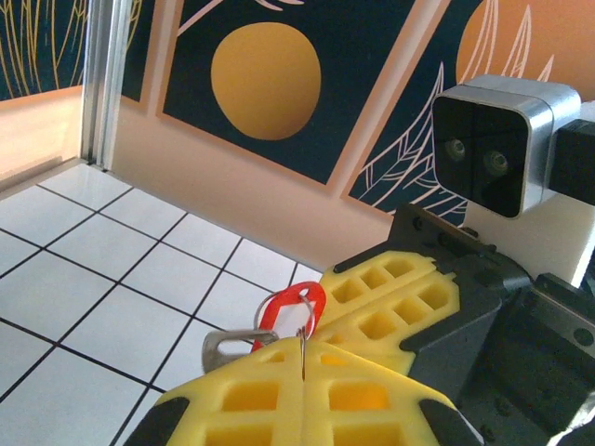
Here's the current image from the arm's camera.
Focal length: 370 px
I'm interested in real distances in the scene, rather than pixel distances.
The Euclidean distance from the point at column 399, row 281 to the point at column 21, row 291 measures 421 mm.
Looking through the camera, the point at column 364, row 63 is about 537 mm away.
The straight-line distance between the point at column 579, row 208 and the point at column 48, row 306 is 457 mm.
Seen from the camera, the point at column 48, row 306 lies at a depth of 389 mm.
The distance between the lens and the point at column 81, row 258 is 454 mm.
